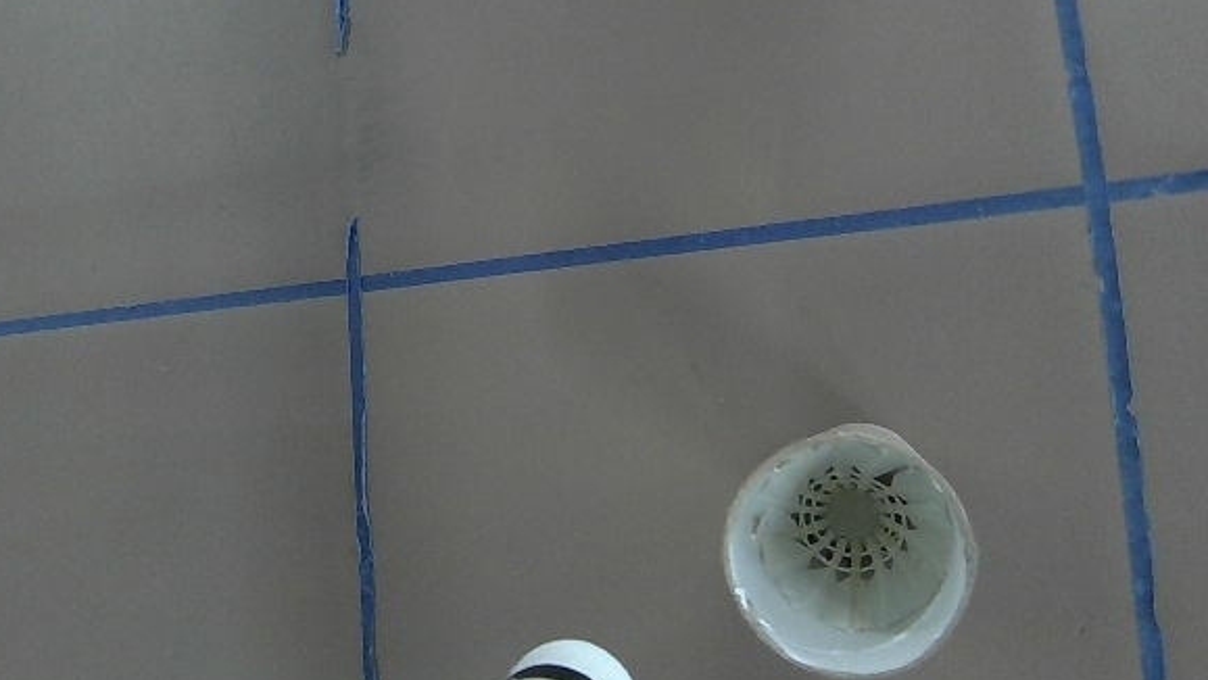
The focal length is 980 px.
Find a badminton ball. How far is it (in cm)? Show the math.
Location: (848, 535)
Edges: (802, 440), (896, 668)
Size in the image = √((896 − 802)² + (668 − 440)²) = 247 px
Real size ≈ 11.4 cm
Distance = focal length × real size ÷ size in the image = 980 × 11.4 ÷ 247 = 45.2 cm
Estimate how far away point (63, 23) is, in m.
0.68
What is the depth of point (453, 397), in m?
0.56
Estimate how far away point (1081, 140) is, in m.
0.47
